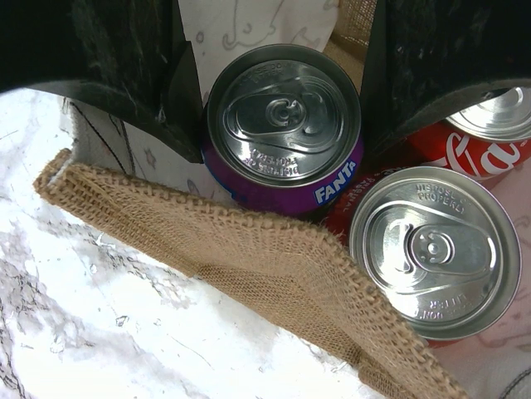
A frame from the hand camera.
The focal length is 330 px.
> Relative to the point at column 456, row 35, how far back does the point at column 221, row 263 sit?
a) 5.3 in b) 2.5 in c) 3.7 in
a)
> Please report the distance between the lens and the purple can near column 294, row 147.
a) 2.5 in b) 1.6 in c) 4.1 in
c)
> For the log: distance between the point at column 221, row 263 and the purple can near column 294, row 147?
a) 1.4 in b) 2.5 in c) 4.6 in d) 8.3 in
c)
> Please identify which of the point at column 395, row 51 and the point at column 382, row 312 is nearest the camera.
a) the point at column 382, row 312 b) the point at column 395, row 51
a)
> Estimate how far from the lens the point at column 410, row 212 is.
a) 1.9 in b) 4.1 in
b)
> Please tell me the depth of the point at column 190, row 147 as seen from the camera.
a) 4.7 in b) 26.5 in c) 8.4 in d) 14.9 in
a)
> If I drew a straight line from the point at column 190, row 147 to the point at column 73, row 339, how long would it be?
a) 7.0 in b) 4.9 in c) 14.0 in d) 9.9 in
a)
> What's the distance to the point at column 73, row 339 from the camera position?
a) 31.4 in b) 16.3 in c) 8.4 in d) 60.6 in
c)
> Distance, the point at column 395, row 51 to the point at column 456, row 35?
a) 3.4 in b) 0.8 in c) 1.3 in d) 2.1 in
c)
